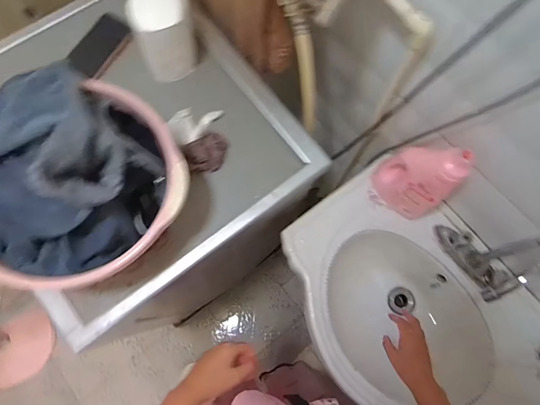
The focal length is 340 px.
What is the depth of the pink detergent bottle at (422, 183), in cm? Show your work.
Endpoints: (371, 176), (468, 176)
Real span: about 19.3 cm
Apparent span = 468 - 371 = 97 px
Distance from the camera = focal length * real span / apparent span = 340 * 19.3 / 97 = 67.6 cm
